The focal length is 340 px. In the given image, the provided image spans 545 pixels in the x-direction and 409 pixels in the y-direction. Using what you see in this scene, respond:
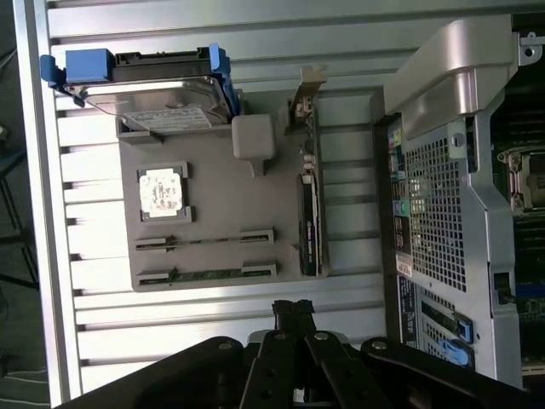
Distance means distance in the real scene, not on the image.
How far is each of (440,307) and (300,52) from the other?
0.30 m

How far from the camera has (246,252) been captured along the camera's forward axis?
36.1cm

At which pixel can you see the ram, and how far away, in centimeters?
[209, 274], 35.2 centimeters

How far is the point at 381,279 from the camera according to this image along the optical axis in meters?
0.36

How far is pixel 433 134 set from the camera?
0.26m

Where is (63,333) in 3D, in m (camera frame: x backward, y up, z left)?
(-0.375, -0.141, 0.235)

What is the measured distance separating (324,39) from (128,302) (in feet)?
1.20

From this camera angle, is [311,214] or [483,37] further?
[311,214]

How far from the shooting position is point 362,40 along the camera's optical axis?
36.9cm

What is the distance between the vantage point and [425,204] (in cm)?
28.3

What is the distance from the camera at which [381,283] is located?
0.37 m

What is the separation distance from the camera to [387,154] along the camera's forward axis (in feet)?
1.16

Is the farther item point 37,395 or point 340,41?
point 37,395

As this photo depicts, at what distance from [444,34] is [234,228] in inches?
9.83

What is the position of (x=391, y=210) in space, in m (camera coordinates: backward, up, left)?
(-0.356, -0.001, -0.127)

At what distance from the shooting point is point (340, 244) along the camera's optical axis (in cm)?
37.3

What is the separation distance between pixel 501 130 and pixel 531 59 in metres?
0.17

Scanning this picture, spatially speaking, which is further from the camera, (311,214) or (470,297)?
(311,214)
